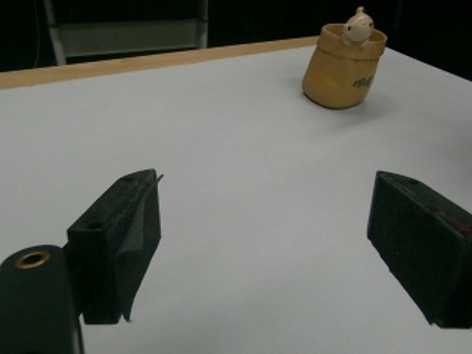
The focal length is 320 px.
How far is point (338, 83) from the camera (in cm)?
35.9
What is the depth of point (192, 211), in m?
0.232
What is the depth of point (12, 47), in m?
1.447
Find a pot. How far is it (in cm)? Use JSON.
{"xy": [344, 70], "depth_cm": 35.0}
